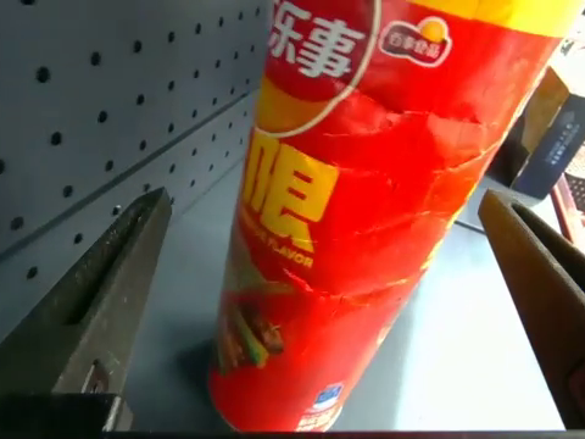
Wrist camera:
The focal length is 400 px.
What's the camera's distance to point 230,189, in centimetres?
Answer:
30.6 cm
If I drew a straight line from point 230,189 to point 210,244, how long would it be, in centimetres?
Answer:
6.7 cm
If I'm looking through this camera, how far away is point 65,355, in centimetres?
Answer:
7.0 cm
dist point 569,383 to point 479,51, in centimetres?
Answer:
7.2 cm
